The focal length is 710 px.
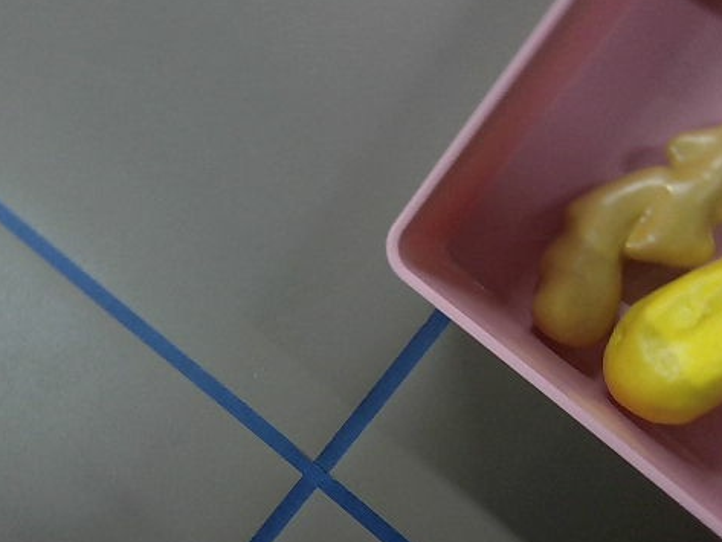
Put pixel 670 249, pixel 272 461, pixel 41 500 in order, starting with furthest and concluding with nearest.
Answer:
1. pixel 41 500
2. pixel 272 461
3. pixel 670 249

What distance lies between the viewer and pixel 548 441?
34.5 centimetres

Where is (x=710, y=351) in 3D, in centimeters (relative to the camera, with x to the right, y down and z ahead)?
(13.7, 3.2, 27.6)

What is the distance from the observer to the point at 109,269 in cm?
38.8

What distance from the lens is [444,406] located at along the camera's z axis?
35.4 cm

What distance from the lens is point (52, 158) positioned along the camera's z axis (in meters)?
0.39

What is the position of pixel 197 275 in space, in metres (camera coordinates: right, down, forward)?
(-0.087, 0.003, 0.378)

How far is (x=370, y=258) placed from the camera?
360mm

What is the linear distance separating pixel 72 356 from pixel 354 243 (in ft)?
0.56

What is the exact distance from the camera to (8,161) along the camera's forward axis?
39.8 cm

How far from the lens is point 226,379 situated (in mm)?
377

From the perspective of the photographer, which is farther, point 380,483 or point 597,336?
point 380,483

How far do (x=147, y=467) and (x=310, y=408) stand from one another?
3.95 inches

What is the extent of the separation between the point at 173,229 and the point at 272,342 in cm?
8.1

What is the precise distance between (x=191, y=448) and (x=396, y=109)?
0.21m

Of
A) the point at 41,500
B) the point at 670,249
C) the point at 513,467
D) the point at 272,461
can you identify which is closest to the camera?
the point at 670,249

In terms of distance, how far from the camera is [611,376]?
0.30 meters

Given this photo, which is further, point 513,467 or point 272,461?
point 272,461

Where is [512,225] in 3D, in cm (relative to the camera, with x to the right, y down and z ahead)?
(7.3, -2.2, 34.3)

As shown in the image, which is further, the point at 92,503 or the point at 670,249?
the point at 92,503

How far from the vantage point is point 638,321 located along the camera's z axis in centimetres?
29.3

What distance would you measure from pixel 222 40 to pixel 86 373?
0.19m

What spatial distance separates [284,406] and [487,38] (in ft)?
0.69
